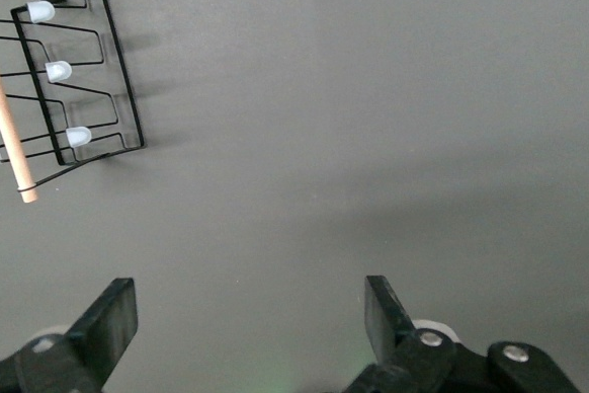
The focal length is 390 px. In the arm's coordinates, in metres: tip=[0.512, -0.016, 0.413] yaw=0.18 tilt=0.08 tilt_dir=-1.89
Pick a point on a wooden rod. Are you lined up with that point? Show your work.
Wooden rod: pixel (15, 152)
Going straight down, the gripper lands at: (280, 149)
Error right in the image ≈ -0.272 m
Error up in the image ≈ 0.030 m
Image right, in the arm's axes = (cos(yaw), sin(yaw)) = (cos(0.18), sin(0.18)) = (0.984, 0.179)
Image up, in the arm's axes = (-sin(yaw), cos(yaw)) = (-0.179, 0.984)
Move = error right × image right + error up × image up = -0.272 × (0.984, 0.179) + 0.030 × (-0.179, 0.984) = (-0.273, -0.019) m
New position = tip + move = (0.512, -0.016) + (-0.273, -0.019) = (0.239, -0.035) m
Length of the move = √((-0.273)² + (-0.019)²) = 0.274 m
Lined up (within 0.02 m)? 0.274 ≥ 0.02, so no
